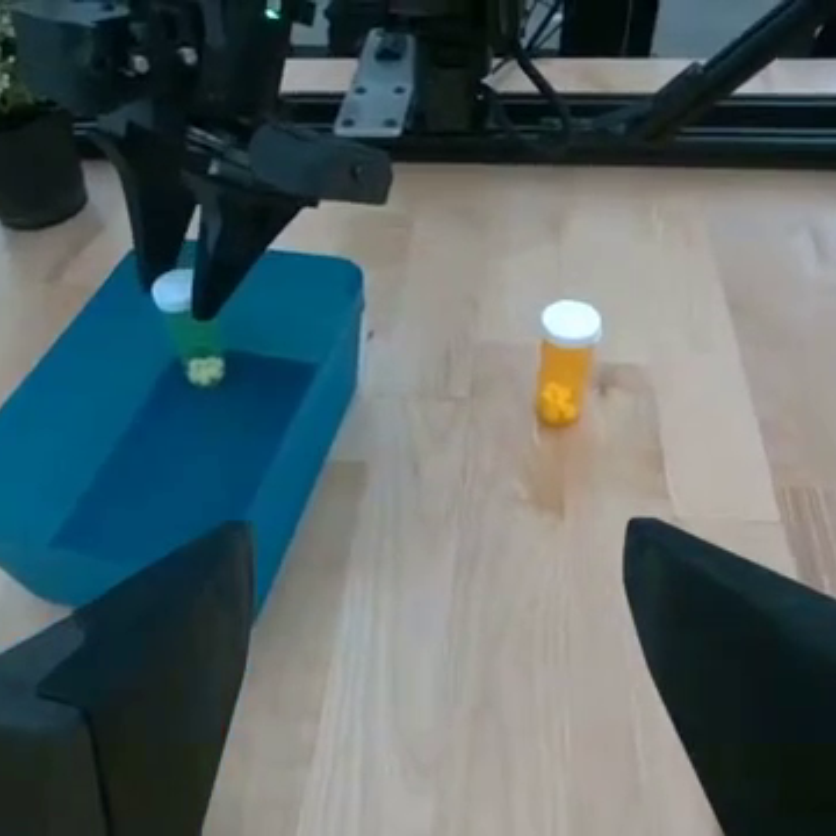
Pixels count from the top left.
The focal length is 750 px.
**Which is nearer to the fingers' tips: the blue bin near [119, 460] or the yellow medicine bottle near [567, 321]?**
the yellow medicine bottle

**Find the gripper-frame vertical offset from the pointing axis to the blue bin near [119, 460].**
down by 9.0 cm

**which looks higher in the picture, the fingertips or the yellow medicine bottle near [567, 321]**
the yellow medicine bottle near [567, 321]

